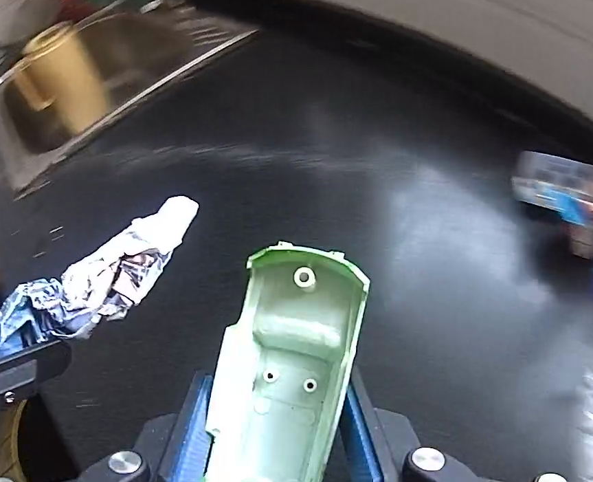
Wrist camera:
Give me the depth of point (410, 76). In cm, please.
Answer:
~44.8 centimetres
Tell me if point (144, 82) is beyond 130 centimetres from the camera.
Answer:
No
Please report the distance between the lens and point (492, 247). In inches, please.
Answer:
~12.2 inches
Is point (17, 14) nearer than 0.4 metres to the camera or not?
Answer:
No
